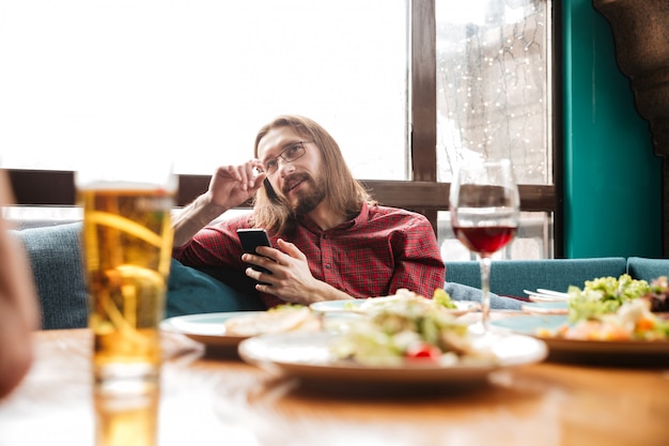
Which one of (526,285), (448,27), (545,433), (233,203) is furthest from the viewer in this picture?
(448,27)

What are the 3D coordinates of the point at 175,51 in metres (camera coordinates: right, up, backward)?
(-0.70, 0.75, -3.11)

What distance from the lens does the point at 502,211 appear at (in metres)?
0.92

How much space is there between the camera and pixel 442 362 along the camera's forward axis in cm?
61

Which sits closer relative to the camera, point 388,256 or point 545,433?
point 545,433

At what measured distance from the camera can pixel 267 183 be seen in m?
2.45

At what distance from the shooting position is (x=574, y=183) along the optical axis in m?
3.88

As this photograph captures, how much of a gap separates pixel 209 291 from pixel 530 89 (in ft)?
8.13

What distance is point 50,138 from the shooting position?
2859mm

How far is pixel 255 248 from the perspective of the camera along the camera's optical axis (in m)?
2.02

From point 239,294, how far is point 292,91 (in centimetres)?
137

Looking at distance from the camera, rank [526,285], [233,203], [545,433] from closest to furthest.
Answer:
1. [545,433]
2. [233,203]
3. [526,285]

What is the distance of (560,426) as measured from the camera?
1.68 feet

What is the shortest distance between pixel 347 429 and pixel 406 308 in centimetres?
22

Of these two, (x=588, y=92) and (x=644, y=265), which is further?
(x=588, y=92)

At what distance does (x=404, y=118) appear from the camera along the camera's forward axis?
3.56 m

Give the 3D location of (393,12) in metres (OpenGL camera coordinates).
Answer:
(0.30, 1.06, -3.56)

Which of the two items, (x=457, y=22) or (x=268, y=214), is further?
(x=457, y=22)

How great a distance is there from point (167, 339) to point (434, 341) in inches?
17.9

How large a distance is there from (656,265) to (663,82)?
119 cm

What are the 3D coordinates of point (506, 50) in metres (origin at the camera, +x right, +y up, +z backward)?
(0.94, 0.94, -3.85)

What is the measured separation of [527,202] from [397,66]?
103 centimetres

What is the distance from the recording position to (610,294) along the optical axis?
47.4 inches
